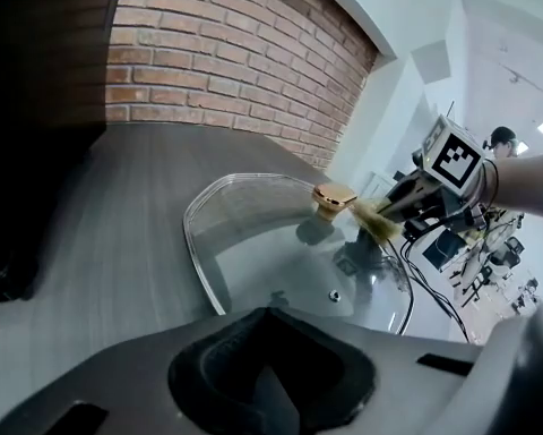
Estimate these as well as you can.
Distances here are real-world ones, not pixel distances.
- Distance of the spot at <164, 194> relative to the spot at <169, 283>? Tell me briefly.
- Estimated: 0.129 metres.
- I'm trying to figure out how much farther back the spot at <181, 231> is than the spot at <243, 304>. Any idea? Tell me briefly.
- It's 0.030 metres farther away.
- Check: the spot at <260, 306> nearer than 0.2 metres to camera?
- Yep.
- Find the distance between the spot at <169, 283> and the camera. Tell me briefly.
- Close to 0.115 metres.
